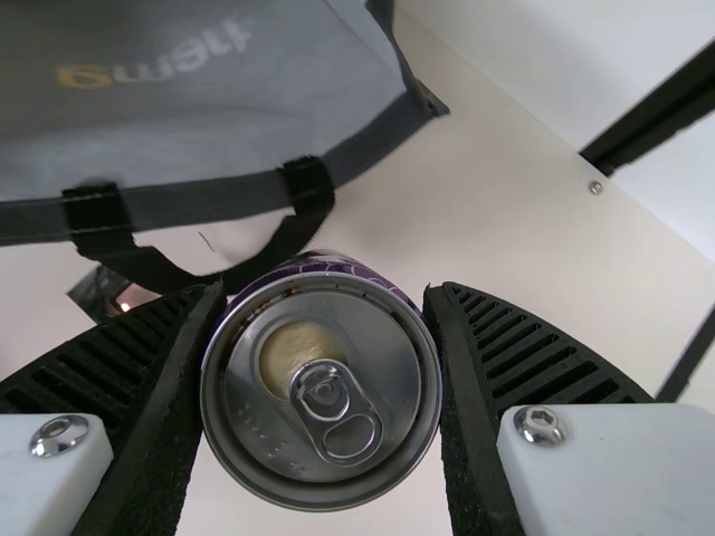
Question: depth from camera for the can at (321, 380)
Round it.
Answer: 10 cm

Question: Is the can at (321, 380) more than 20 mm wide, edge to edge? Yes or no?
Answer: yes

